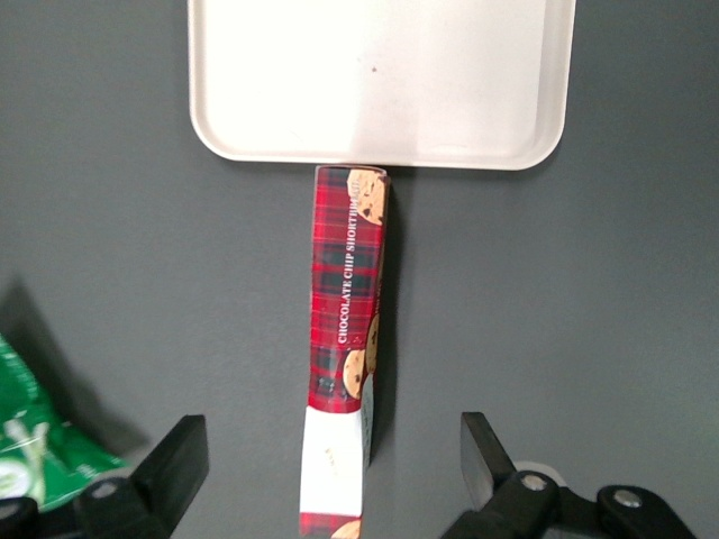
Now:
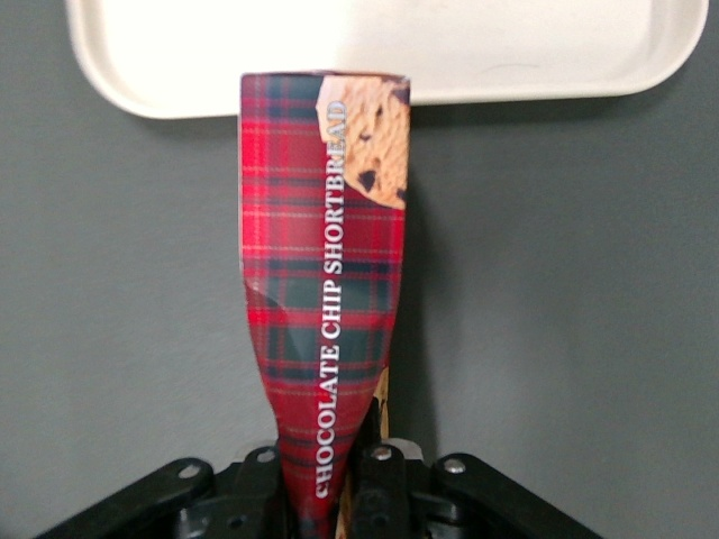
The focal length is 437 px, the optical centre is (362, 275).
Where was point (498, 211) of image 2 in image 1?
[439, 231]
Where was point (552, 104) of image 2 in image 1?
[476, 169]
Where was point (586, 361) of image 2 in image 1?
[488, 326]
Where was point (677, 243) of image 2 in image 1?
[547, 258]
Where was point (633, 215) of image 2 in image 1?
[521, 239]
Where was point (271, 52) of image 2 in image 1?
[308, 125]
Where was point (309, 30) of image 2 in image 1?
[332, 114]
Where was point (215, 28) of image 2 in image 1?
[276, 109]
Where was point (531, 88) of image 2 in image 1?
[462, 159]
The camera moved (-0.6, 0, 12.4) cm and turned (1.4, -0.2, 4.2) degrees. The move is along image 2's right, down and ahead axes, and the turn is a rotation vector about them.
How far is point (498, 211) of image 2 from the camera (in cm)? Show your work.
Match in image 1: (439, 231)
Lens distortion: small
Corrected for the turn = (439, 231) rotated by (-1.4, 0.2, -4.2) degrees = (437, 236)
Parallax in x = 437 − 498 = -61 px
Pixels from centre = 437 − 362 = 75 px
Depth = (focal length × move right − pixels from centre × move ahead) / parallax = (437 × (-0.6) − 75 × 12.4) / (-61) = (-262.2 − 930) / (-61) = -1192.2 / (-61) = 19.5 cm
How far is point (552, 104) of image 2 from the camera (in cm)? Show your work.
Match in image 1: (476, 169)
Lens distortion: small
Corrected for the turn = (476, 169) rotated by (-1.4, 0.2, -4.2) degrees = (469, 172)
Parallax in x = 469 − 552 = -83 px
Pixels from centre = 469 − 362 = 107 px
Depth = (focal length × move right − pixels from centre × move ahead) / parallax = (437 × (-0.6) − 107 × 12.4) / (-83) = (-262.2 − 1326.8) / (-83) = -1589 / (-83) = 19.1 cm
